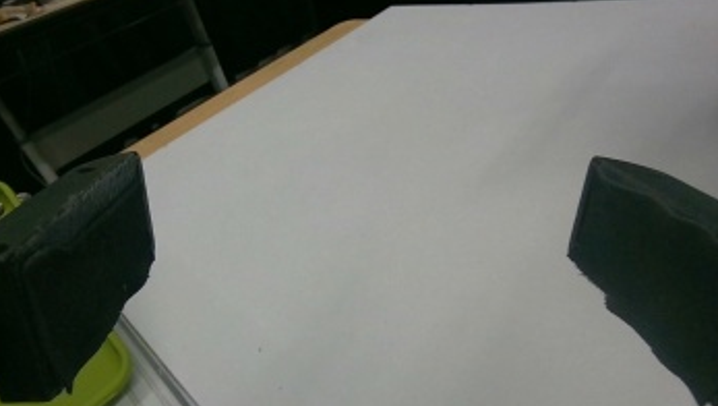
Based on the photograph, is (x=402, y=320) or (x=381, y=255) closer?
(x=402, y=320)

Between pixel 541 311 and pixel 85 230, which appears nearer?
pixel 85 230

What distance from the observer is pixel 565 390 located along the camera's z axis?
0.614 ft

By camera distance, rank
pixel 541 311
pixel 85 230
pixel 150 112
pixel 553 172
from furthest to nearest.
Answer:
pixel 150 112 → pixel 553 172 → pixel 541 311 → pixel 85 230

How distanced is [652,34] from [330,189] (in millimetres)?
332

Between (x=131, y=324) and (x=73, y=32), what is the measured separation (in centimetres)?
171.0

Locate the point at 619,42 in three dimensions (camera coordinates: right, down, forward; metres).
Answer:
(0.236, -0.146, 0.419)

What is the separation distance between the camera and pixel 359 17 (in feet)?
4.512

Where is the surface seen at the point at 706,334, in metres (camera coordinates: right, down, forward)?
(0.050, 0.019, 0.068)

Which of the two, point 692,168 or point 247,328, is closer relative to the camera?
point 247,328

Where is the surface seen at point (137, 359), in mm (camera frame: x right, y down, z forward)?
(-121, 85, 239)

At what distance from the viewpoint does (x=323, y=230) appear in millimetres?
294

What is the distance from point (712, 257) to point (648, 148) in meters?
0.269

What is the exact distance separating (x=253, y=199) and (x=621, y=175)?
0.286 meters

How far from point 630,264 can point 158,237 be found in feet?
1.030

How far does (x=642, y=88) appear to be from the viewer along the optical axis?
0.352 m

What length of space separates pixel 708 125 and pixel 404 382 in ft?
0.861

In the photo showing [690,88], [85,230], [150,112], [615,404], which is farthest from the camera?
[150,112]

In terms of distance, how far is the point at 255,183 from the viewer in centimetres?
35.6

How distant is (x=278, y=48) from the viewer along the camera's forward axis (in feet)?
8.401

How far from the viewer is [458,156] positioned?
13.01 inches

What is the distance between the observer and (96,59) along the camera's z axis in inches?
64.63

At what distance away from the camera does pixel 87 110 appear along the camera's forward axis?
154.6 centimetres
